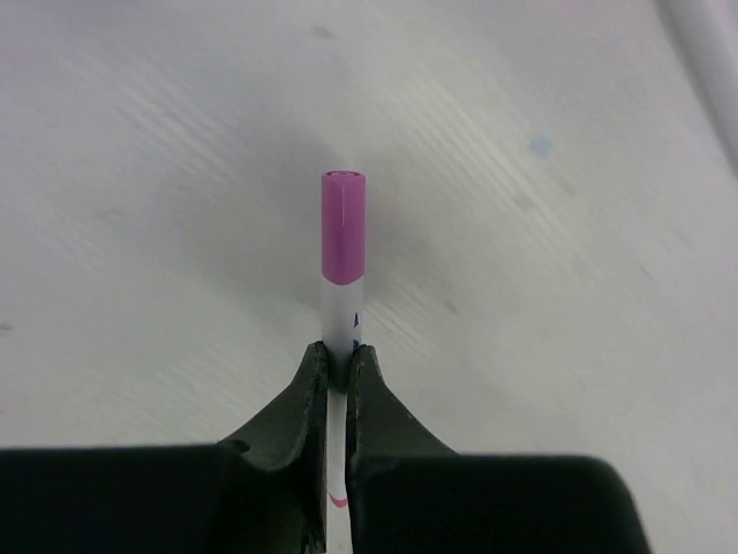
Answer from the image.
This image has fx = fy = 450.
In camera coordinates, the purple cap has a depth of 5 inches.
